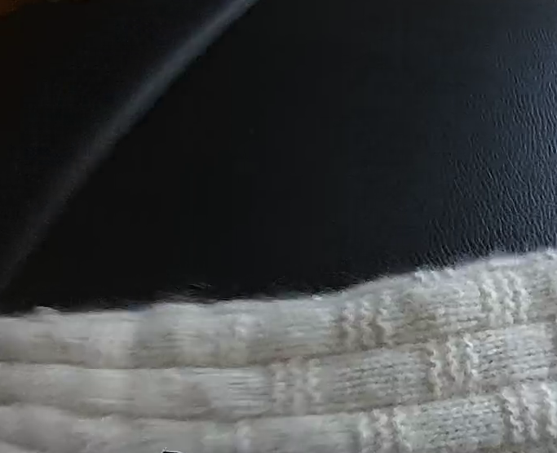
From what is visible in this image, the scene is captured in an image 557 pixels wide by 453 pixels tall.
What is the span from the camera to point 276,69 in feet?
0.73

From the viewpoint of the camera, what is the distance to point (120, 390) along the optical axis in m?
0.13

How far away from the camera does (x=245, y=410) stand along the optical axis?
0.11m

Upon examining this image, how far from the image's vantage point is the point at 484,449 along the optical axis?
0.09 m

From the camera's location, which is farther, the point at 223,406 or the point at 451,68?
the point at 451,68

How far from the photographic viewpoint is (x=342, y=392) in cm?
10.8

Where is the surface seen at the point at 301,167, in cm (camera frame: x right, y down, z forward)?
(0.8, -2.1, 17.9)

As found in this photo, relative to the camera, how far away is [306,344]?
116 millimetres

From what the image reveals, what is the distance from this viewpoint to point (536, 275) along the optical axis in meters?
0.11

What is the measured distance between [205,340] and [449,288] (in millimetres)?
62

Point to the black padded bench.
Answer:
[416, 112]

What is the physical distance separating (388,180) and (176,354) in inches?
3.49

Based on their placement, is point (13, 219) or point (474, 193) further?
point (13, 219)

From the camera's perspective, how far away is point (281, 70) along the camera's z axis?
220 millimetres

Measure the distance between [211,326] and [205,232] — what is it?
53 millimetres

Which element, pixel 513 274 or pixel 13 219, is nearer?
pixel 513 274

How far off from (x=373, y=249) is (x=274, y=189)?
0.04 metres

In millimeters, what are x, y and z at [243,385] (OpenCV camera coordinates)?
(-9, 38, 116)
